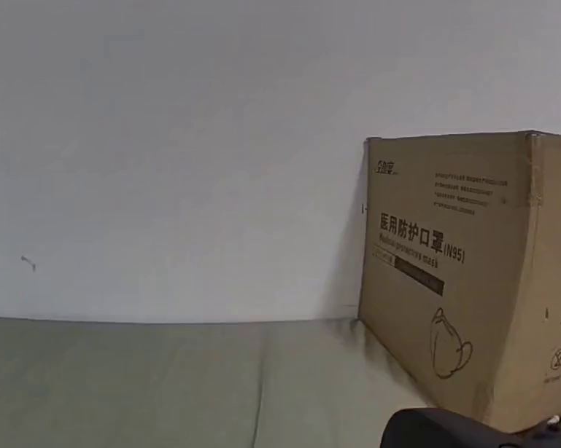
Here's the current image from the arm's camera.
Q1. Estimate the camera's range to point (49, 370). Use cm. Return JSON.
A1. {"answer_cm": 72.3}

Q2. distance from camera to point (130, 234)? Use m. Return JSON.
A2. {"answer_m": 1.008}

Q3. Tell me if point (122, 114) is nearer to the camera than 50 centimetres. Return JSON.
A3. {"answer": false}

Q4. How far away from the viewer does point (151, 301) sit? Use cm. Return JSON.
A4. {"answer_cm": 104.7}

